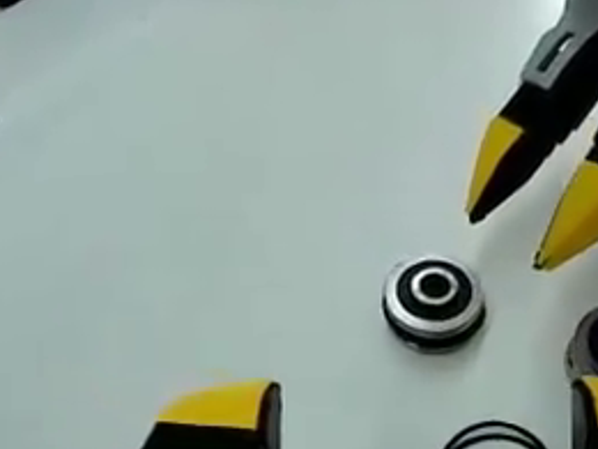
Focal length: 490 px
Prompt: Say whether the spot at 362,37 is located less than 1 m from the camera that shot this.
(a) No
(b) Yes
Response: b

Prompt: Say whether the spot at 159,314 is located less than 0.12 m from the camera that shot this.
(a) Yes
(b) No
Response: b

Prompt: Say whether the spot at 426,337 is located less than 0.1 m from the camera that shot this.
(a) No
(b) Yes
Response: a

Prompt: Say whether the spot at 532,194 is located less than 0.1 m from the camera that shot this.
(a) Yes
(b) No
Response: b

